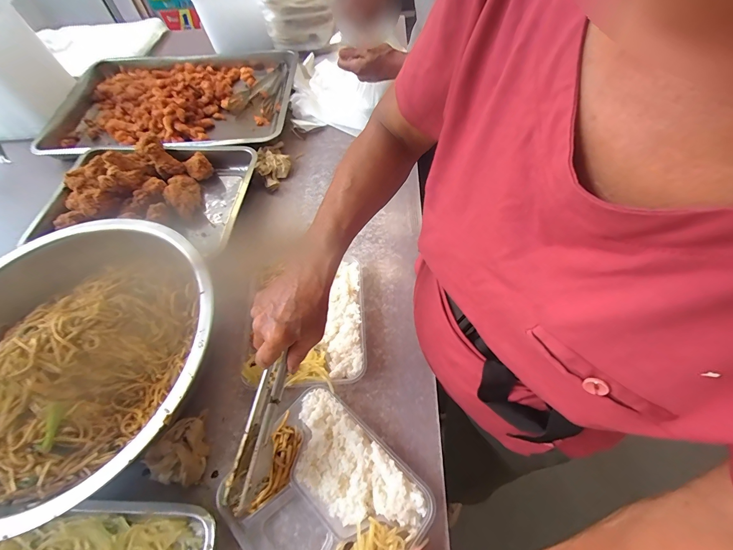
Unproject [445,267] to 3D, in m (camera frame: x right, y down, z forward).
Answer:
(0.074, -0.007, 0.297)

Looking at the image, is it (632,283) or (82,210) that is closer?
(632,283)

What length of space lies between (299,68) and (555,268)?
2.821 feet

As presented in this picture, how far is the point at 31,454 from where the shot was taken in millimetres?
369

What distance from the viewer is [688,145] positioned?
0.12m

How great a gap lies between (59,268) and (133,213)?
0.15 metres

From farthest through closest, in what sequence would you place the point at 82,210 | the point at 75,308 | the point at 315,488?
the point at 82,210 → the point at 75,308 → the point at 315,488

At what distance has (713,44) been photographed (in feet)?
0.37

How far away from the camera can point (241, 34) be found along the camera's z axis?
96.7 cm

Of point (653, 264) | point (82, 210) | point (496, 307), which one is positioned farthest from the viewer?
point (82, 210)

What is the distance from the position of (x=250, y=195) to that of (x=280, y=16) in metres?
0.50

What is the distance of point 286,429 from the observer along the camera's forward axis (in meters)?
0.41

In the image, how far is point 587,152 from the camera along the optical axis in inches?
6.15

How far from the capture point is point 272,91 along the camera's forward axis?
0.79m

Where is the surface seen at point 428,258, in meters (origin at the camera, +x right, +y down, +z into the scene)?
(0.063, -0.017, 0.321)

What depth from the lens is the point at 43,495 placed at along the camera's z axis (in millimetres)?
362

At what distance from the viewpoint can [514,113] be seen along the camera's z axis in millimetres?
190

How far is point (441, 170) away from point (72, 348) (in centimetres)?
50.0

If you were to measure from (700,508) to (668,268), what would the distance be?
226mm

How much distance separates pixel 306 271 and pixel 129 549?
1.256ft

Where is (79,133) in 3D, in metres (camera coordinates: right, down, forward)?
(-0.711, -0.350, 0.783)

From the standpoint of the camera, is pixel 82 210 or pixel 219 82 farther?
pixel 219 82

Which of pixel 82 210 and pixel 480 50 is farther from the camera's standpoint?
pixel 82 210
